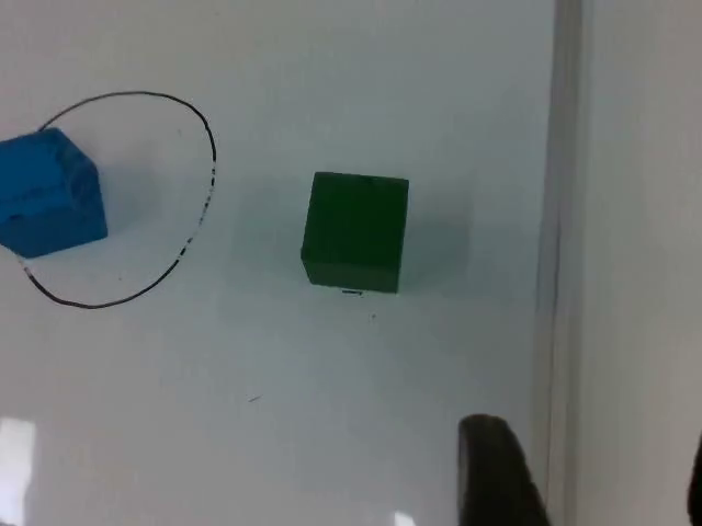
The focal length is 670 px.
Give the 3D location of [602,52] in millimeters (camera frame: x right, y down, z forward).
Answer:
(154, -141, 412)

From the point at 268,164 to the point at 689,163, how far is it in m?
0.24

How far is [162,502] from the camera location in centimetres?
34.7

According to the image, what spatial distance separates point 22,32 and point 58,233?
16.6 centimetres

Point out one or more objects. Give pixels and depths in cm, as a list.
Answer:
- circle [208,182]: 40.0 cm
- green cube [355,230]: 32.8 cm
- blue cube [49,193]: 34.8 cm

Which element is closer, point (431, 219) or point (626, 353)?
point (626, 353)

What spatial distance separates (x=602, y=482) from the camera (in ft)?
1.10

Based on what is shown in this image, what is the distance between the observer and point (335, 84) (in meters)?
0.41

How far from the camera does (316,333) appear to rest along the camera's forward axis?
14.44 inches

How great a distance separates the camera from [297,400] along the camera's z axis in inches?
14.04

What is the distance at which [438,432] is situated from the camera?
0.35m

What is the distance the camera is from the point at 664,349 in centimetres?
35.3

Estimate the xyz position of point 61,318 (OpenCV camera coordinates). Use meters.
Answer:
(-0.162, 0.020, 0.381)

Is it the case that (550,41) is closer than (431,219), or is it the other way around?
(431,219)

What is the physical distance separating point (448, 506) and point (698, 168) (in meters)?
0.24

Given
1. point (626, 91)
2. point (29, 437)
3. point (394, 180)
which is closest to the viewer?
point (394, 180)

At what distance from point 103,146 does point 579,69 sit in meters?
0.29

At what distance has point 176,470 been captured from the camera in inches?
13.81
